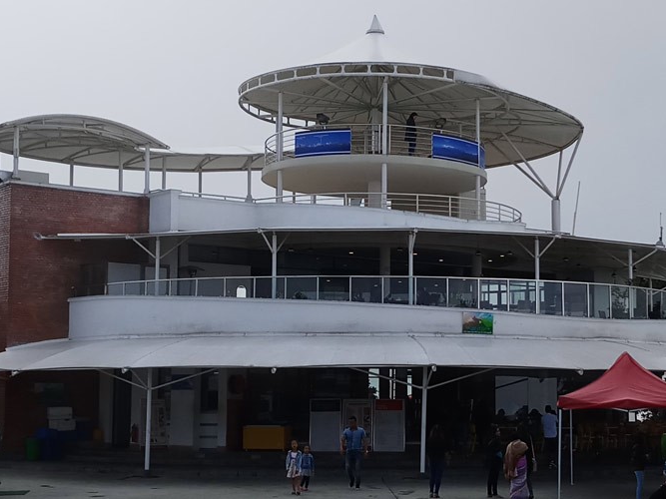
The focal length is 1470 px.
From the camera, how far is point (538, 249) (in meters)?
34.2

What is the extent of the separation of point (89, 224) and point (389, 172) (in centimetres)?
790

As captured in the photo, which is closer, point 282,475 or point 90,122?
point 282,475

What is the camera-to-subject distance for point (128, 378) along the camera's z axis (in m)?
37.9

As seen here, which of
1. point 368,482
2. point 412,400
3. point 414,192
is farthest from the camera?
point 414,192

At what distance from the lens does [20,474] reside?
3191 centimetres

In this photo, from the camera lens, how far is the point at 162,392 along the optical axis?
3575 cm

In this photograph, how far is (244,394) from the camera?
34.5 metres

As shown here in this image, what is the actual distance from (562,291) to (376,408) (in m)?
5.16

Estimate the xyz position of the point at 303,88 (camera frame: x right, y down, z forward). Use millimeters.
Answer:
(-764, -4154, 38087)

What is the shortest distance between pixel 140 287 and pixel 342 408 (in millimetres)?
6430

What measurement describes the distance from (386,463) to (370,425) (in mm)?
1511

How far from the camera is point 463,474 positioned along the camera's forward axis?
30.7m

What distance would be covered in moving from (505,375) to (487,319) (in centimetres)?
595

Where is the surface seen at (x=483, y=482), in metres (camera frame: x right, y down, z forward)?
(3.01, 4.65, 29.27)

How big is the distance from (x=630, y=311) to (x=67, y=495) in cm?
1513

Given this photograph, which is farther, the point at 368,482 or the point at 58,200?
the point at 58,200

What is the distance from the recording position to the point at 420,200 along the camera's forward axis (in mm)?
40493

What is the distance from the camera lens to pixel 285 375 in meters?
34.9

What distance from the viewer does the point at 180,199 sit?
38311mm

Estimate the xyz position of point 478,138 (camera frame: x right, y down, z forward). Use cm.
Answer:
(380, -291, 3826)

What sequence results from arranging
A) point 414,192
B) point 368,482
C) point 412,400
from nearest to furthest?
point 368,482
point 412,400
point 414,192
